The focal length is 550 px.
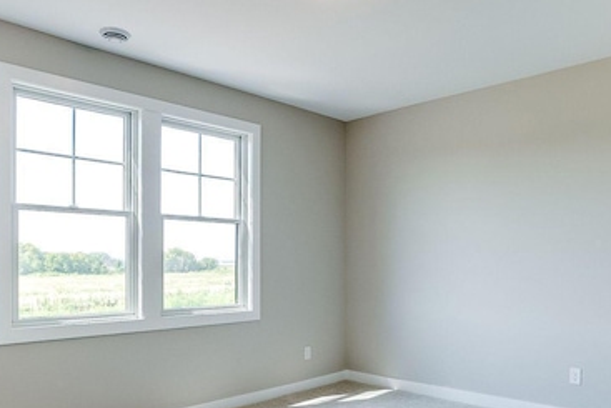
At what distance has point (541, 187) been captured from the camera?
4208 mm

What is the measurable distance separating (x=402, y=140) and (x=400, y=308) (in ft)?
5.16

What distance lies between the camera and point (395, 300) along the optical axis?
5091mm

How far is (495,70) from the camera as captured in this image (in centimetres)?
421

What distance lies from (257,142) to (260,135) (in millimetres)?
72

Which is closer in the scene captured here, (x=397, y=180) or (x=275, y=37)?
(x=275, y=37)

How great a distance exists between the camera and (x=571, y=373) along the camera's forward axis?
3.89 meters

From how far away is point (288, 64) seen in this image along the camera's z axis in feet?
13.5

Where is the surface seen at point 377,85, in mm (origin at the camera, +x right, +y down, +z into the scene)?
(587, -944, 4567)

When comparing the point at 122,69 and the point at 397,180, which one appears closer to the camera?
the point at 122,69

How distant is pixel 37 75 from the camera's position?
357cm

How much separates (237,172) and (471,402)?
2.78m

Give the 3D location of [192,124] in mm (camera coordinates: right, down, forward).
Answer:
(-889, -614, 4445)

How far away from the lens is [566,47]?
3.75 metres

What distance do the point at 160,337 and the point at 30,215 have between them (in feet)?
4.02

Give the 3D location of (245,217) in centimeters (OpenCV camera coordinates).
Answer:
(-51, 13, 475)

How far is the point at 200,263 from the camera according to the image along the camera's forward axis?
443 cm

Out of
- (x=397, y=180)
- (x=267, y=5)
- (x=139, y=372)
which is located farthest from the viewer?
(x=397, y=180)

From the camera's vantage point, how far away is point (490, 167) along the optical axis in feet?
14.9

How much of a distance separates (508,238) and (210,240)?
7.94ft

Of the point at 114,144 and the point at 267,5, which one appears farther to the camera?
the point at 114,144

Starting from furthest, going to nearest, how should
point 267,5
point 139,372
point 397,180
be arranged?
point 397,180 > point 139,372 > point 267,5

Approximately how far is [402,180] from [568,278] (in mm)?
1743
